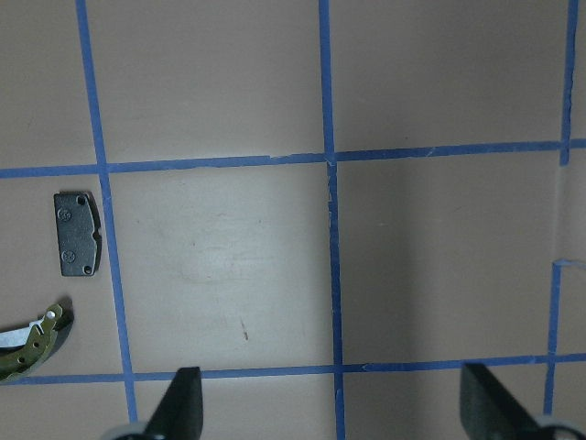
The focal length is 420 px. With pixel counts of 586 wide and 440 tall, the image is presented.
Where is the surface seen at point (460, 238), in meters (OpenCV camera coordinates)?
(0.177, 0.018, 0.456)

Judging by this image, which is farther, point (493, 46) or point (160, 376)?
point (160, 376)

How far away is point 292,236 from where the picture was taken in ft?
1.502

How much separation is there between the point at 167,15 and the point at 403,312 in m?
0.395

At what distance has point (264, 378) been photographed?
486mm

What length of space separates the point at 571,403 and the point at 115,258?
54.3 cm

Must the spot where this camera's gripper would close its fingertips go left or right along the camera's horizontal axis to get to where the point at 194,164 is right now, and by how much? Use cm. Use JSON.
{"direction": "left", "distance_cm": 11.8}

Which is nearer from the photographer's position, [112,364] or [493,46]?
[493,46]

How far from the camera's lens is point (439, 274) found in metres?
0.463

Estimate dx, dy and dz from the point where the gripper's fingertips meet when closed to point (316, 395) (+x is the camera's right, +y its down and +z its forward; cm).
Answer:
(1.2, 14.3, 32.9)

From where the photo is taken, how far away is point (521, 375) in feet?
1.582

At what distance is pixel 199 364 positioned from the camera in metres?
0.484

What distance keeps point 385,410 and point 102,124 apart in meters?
0.444

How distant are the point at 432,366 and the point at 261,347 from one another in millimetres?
195

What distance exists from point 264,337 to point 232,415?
0.104m

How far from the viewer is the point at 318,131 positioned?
1.438 feet

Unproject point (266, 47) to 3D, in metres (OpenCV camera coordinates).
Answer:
(-0.029, -0.174, 0.425)

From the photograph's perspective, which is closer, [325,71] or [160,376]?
[325,71]

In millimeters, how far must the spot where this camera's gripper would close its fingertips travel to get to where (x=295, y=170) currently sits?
306

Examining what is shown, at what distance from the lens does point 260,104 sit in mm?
434

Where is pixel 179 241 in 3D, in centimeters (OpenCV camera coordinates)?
(-12.5, 2.1, 46.0)

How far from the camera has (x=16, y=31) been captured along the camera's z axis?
0.424 metres

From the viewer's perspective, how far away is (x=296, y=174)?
0.446 m

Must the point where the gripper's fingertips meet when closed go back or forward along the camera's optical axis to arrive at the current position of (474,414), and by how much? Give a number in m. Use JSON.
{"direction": "back", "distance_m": 0.026}

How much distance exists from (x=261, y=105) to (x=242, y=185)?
3.32 inches
